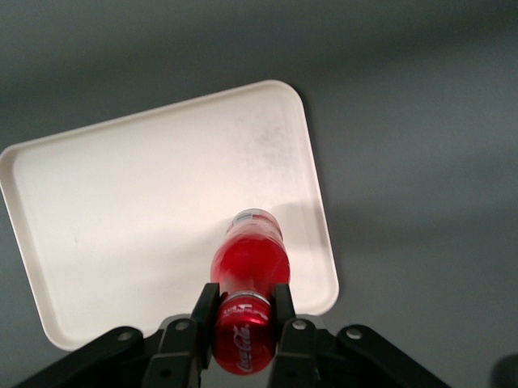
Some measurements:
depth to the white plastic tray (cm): 36.9
